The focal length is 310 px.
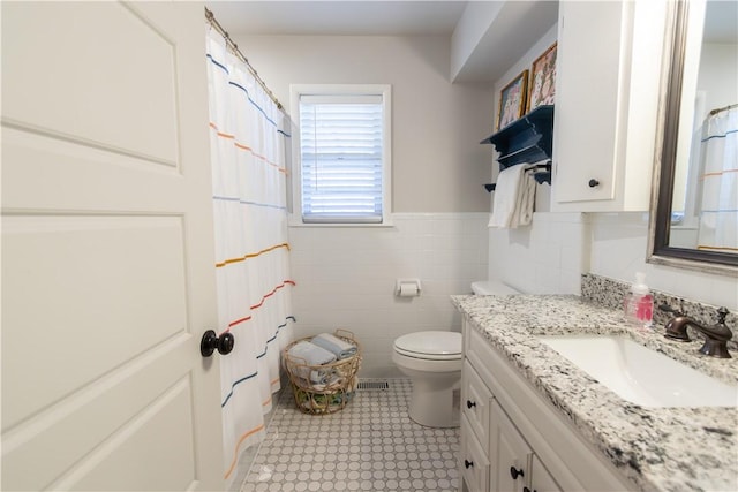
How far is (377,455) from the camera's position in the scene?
5.18ft

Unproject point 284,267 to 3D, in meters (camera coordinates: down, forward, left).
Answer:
(0.15, 2.12, 0.59)

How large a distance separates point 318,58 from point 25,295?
2222 millimetres

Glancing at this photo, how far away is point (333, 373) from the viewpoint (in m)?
1.87

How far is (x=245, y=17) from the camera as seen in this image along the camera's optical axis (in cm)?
195

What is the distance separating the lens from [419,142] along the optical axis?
87.0 inches

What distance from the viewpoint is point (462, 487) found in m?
1.28

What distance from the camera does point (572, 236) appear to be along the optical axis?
51.7 inches

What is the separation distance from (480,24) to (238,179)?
1.46 m

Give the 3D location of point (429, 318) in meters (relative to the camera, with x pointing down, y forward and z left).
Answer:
(0.54, 2.29, -0.45)

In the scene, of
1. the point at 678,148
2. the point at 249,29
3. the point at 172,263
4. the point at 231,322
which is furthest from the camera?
the point at 249,29

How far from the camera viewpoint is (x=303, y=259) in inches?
89.0

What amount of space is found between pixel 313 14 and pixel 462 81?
1.07 meters

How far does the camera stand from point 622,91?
0.88 m

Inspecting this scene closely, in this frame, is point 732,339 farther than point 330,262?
No

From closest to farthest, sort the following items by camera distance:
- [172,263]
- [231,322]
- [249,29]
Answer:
1. [172,263]
2. [231,322]
3. [249,29]

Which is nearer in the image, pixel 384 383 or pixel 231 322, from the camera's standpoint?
pixel 231 322

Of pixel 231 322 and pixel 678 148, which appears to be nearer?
pixel 678 148

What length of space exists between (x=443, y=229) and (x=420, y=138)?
0.68 meters

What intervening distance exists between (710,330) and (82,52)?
1345 millimetres

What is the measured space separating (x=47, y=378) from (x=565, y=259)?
1620 millimetres

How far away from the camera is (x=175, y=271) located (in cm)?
69

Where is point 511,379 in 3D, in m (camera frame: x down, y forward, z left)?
(0.35, 0.81, -0.37)
